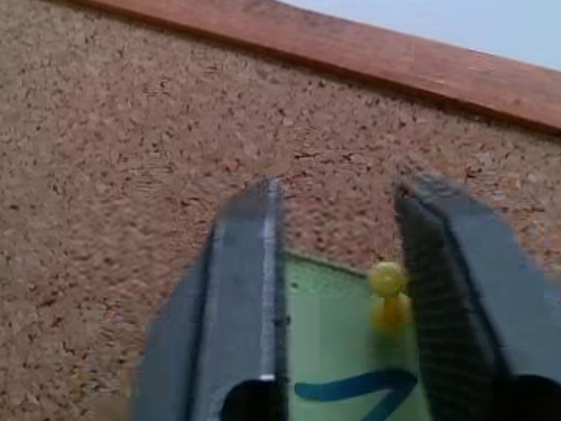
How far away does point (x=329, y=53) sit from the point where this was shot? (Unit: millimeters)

Close to 146 mm.

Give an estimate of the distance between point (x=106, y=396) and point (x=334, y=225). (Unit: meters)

Just about 0.05 m.

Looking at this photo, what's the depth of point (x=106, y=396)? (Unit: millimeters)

It's 101 mm away.

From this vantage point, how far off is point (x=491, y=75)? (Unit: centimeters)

I'd say 14 cm.

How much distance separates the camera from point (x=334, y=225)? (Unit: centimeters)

Roughly 12 cm.

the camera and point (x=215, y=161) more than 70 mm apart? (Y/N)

Y.

